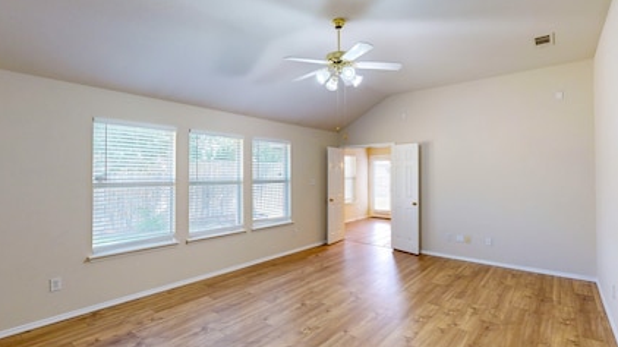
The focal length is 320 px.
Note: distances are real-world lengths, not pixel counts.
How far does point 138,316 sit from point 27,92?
8.06 feet

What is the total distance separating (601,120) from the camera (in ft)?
11.3

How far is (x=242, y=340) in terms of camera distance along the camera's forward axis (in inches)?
114

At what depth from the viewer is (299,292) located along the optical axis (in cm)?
396

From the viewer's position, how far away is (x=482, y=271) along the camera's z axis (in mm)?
4656

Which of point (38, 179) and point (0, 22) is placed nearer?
point (0, 22)

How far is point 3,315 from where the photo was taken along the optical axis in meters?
3.00

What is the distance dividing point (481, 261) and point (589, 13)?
11.7 feet

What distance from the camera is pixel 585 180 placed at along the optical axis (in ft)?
13.6

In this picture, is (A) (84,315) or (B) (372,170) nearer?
(A) (84,315)

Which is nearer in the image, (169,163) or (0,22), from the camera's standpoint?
(0,22)

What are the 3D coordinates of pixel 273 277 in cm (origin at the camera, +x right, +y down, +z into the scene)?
(-50, 146, 452)

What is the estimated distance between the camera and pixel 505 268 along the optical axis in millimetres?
4749

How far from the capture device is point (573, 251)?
4235mm

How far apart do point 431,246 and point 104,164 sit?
198 inches

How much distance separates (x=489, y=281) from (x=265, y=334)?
3.07 meters

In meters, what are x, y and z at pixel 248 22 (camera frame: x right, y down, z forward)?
(-0.57, -1.42, 2.99)

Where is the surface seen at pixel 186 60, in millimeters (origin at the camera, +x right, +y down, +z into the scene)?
(-1309, -1214, 3438)

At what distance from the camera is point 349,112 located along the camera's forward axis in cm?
608

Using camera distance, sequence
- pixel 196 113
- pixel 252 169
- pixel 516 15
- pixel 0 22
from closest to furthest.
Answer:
pixel 0 22
pixel 516 15
pixel 196 113
pixel 252 169

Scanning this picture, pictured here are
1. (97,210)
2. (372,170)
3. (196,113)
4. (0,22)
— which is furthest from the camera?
(372,170)

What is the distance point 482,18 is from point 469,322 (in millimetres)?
2968

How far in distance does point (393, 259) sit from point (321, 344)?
286 centimetres
